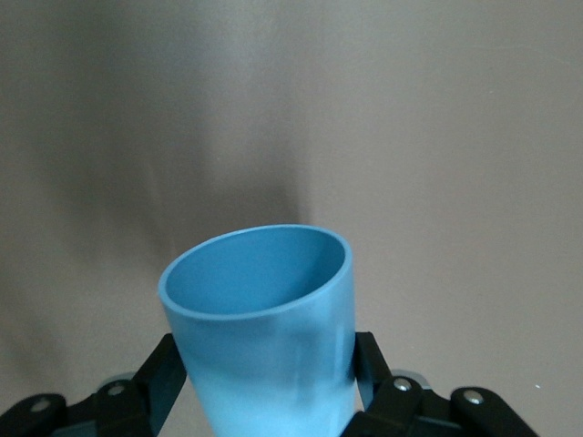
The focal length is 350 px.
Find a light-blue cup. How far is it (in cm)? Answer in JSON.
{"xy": [258, 300], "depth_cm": 18.8}
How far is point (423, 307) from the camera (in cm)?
23.7
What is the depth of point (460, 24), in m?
0.235
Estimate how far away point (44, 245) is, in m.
0.195
